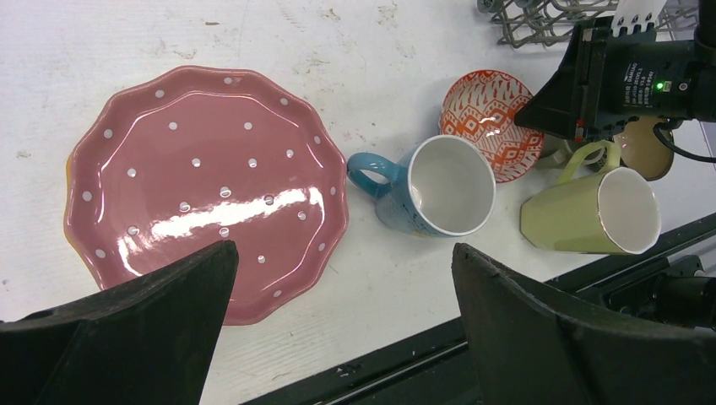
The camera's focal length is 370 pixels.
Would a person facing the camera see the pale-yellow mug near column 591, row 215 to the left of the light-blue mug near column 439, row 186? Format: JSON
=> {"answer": "yes"}
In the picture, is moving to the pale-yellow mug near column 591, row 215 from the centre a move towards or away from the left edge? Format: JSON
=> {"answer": "away from"}
